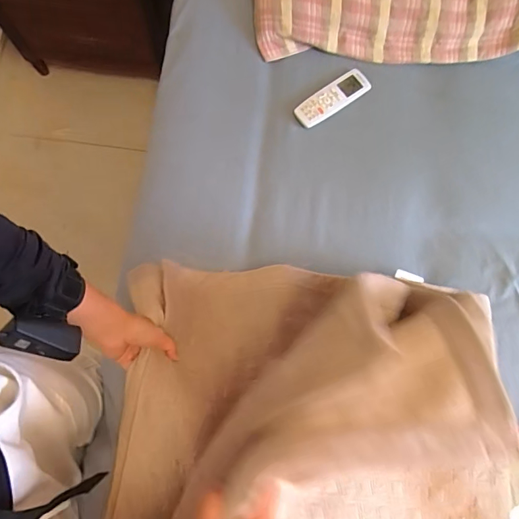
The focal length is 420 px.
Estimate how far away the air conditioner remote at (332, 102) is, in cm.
78.4
